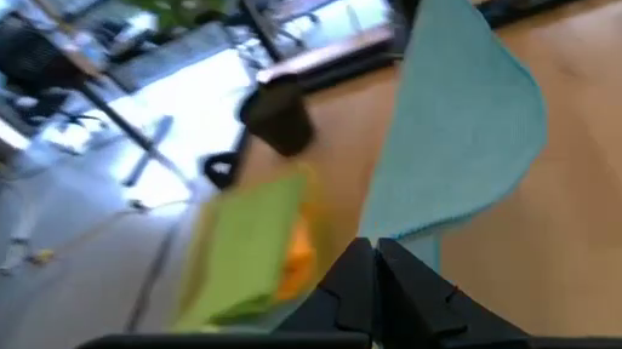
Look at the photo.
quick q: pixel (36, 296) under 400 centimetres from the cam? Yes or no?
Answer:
Yes
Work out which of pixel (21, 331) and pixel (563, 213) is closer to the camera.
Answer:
Pixel (563, 213)
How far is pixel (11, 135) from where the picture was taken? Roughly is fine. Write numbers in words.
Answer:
Four hundred twenty centimetres
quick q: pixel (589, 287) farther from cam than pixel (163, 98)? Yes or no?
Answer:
No
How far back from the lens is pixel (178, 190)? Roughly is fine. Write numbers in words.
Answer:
Two hundred sixty centimetres
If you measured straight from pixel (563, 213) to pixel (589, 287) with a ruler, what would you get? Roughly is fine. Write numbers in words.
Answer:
Eight centimetres
